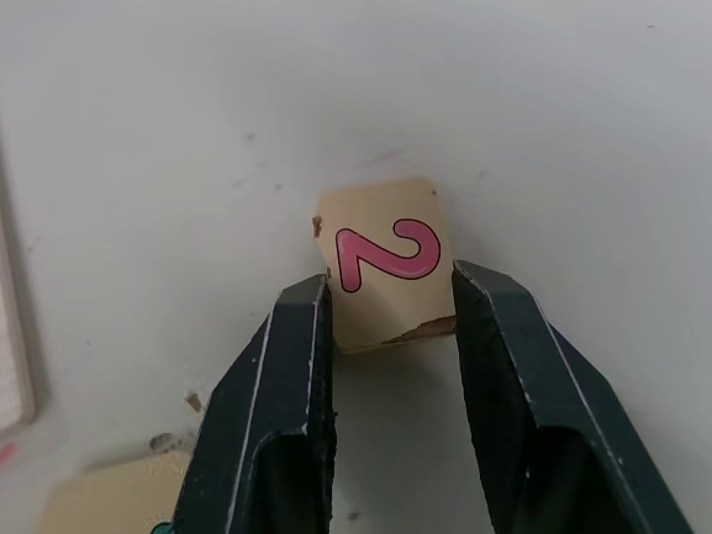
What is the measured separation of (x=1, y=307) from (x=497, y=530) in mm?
109

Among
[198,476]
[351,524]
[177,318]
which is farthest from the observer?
[177,318]

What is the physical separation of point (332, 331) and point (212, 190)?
0.051m

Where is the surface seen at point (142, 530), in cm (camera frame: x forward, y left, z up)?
(8.9, 3.9, -4.9)

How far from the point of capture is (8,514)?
3.56 inches

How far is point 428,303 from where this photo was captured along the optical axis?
0.099 m

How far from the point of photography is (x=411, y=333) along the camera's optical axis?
0.098 m

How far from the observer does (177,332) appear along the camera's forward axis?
0.107 m

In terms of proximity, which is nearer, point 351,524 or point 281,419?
point 281,419

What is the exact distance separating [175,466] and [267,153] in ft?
0.257

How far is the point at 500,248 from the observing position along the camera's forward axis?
12.2 cm

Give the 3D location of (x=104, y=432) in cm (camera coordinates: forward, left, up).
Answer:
(9.8, 5.1, -3.4)

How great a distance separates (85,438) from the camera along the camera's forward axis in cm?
9.7

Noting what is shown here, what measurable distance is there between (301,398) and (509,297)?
0.120 feet

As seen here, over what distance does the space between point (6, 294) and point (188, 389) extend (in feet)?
0.158

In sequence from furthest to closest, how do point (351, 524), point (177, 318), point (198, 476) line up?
point (177, 318), point (351, 524), point (198, 476)

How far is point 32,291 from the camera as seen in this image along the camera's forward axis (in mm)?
109

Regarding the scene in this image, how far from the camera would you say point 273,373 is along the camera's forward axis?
0.067 meters

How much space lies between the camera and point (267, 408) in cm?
6.2

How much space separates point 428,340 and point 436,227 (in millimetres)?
25

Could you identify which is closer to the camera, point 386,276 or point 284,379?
point 284,379

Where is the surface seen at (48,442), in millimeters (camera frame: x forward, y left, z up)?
(96, 62, -35)

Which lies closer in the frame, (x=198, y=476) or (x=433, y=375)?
(x=198, y=476)
